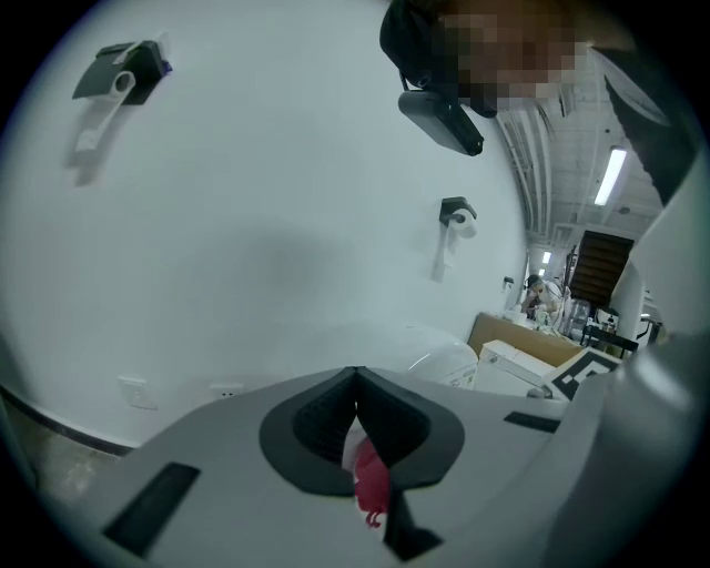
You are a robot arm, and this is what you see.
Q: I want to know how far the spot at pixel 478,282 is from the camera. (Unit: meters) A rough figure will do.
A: around 1.01m
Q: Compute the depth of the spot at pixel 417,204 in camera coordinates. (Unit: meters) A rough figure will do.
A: around 0.54m
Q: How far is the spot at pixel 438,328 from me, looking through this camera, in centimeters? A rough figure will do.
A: around 79cm
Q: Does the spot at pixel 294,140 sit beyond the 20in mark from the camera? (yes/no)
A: no
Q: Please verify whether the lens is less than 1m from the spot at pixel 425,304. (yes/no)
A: yes
